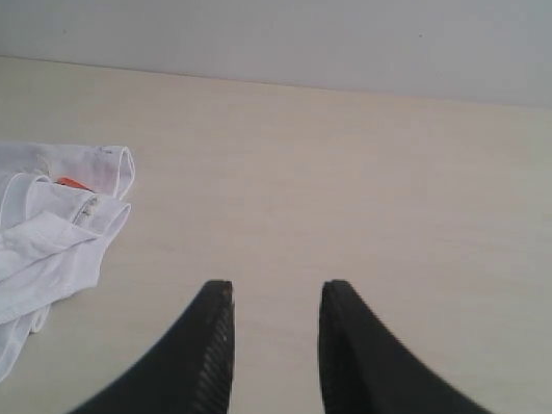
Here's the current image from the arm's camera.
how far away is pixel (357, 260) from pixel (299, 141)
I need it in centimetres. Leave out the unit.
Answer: 18.9
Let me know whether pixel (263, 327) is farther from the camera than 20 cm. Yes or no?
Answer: yes
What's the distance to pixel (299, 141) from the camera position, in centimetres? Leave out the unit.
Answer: 55.4
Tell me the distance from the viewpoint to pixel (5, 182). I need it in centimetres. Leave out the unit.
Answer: 39.6
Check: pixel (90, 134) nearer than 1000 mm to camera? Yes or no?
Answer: yes
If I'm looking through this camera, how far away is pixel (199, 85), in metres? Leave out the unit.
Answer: 0.660
